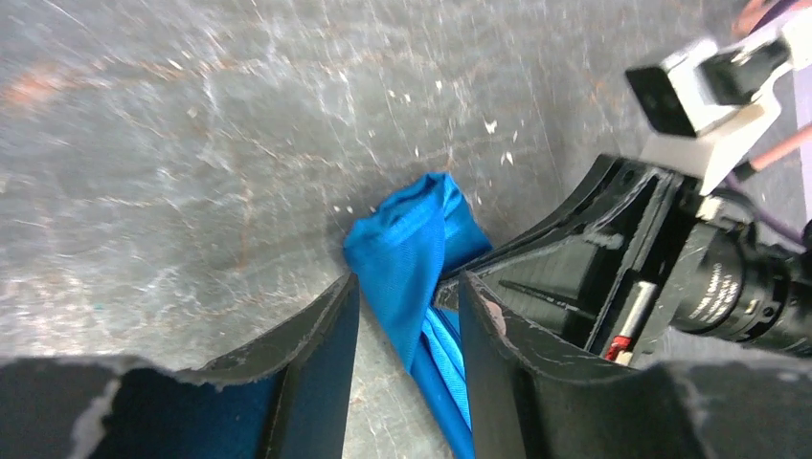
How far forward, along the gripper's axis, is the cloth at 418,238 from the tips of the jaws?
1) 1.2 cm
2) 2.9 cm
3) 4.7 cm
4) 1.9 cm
3) 4.7 cm
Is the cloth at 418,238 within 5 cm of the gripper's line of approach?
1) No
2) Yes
2) Yes
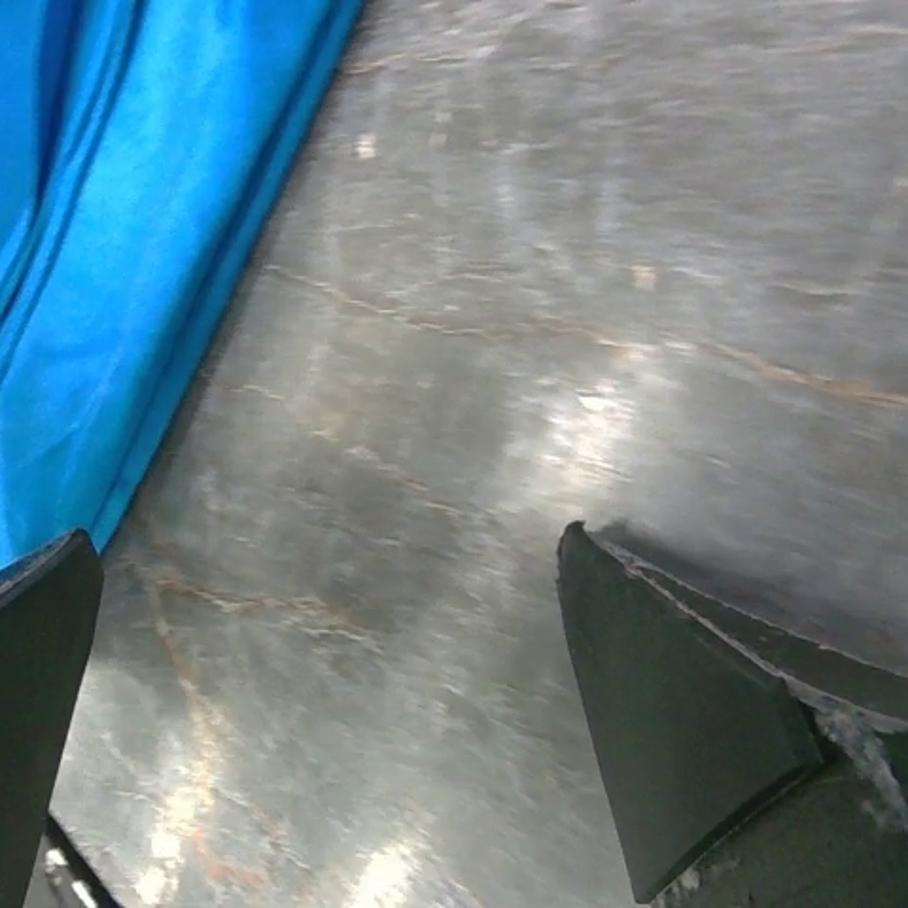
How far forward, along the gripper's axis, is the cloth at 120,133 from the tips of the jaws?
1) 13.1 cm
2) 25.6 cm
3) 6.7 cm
1) 13.1 cm
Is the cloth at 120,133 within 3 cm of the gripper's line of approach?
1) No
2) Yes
1) No
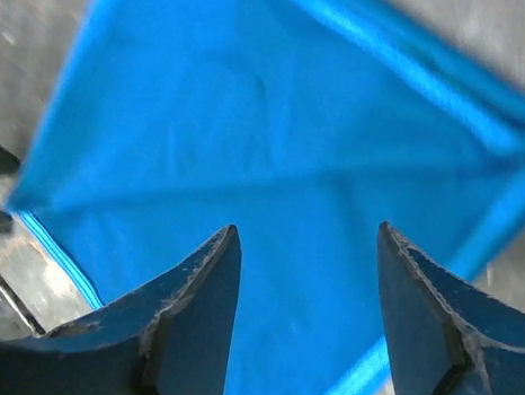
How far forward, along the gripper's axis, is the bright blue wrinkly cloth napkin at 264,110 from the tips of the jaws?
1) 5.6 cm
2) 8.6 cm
2) 8.6 cm
